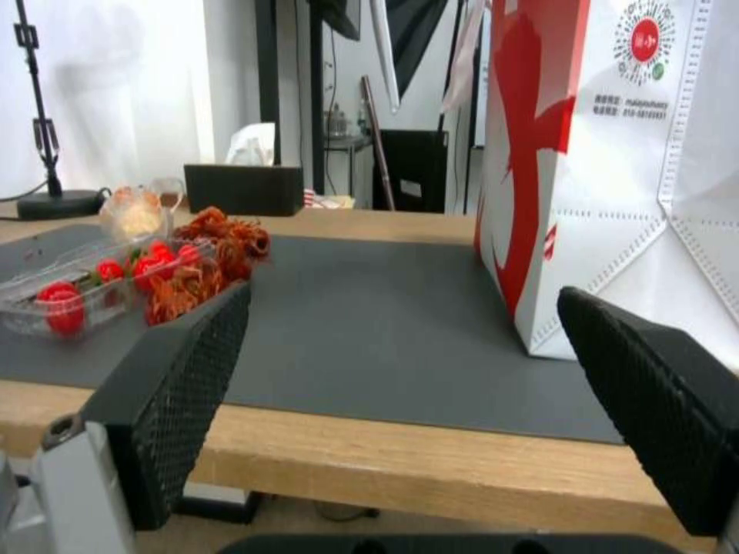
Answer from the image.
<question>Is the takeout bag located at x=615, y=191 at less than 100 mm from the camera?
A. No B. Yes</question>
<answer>A</answer>
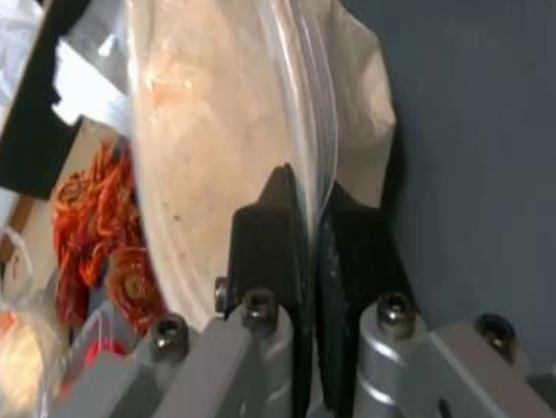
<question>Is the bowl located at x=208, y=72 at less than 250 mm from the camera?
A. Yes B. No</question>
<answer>A</answer>
